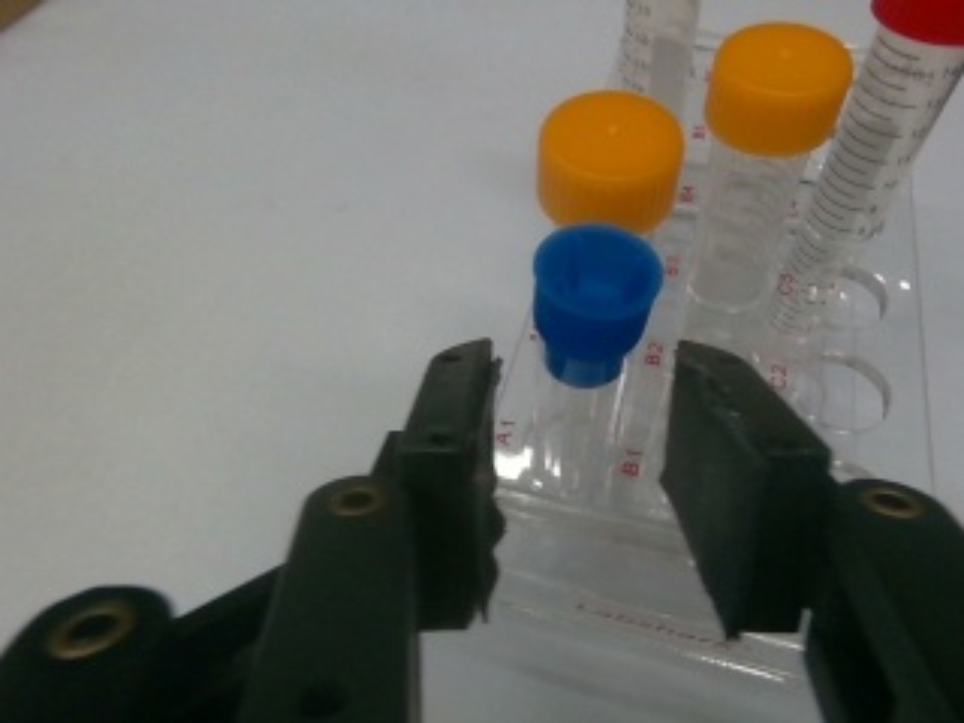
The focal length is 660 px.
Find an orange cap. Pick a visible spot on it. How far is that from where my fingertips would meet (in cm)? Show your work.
Where the fingertips would meet: pixel (569, 399), depth ≈ 11.2 cm
Orange cap: pixel (610, 167), depth ≈ 8.9 cm
Ahead = object depth − fingertip depth = 8.9 − 11.2 = -2.3 cm
Right of the fingertips ≈ 0.4 cm
Down from the fingertips ≈ -3.3 cm
Total distance = √(ahead² + right² + down²) = √((-2.3)² + 0.4² + (-3.3)²) = 4.0 cm
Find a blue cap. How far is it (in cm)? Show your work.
Position in the image: (600, 275)
Edges: (597, 224), (597, 384)
Size in the image = 384 − 224 = 160 px
True size ≈ 2.1 cm
Distance from the camera = focal length × true size / size in the image = 660 × 2.1 / 160 = 8.7 cm
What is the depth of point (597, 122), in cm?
9.2
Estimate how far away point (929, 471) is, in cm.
18.6
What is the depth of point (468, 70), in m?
0.311
